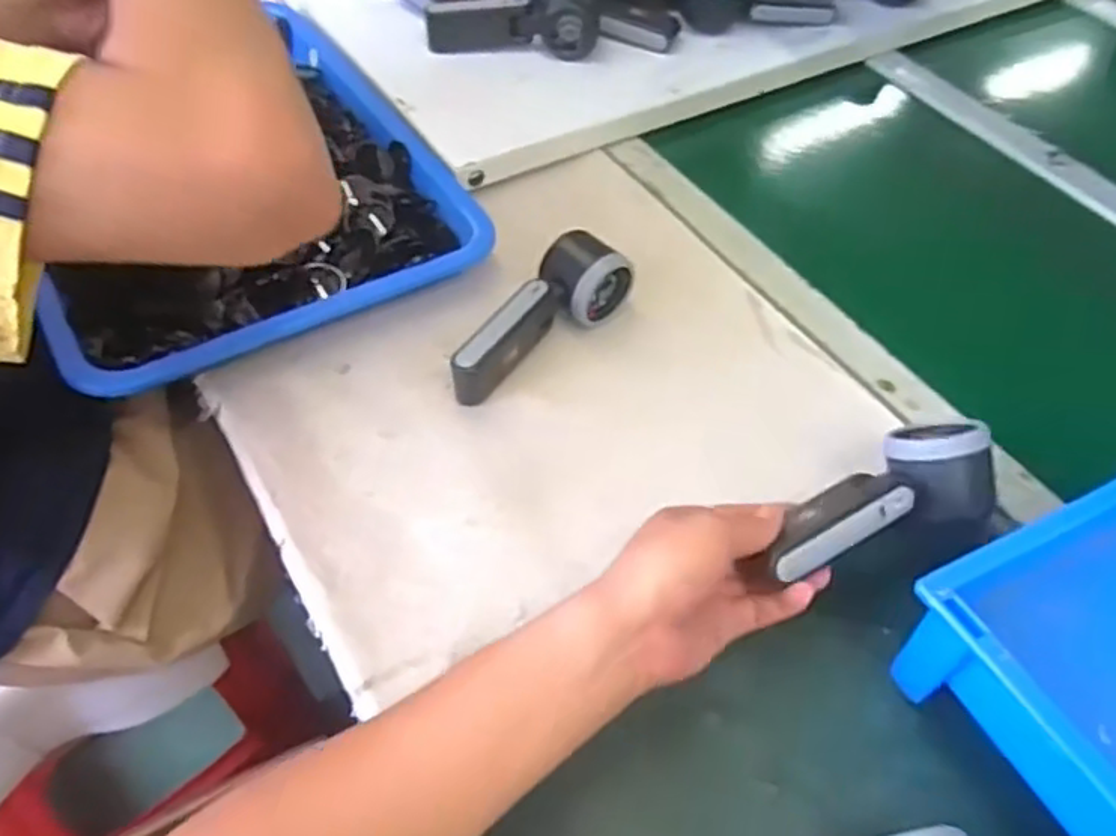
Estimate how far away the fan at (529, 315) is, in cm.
62.5
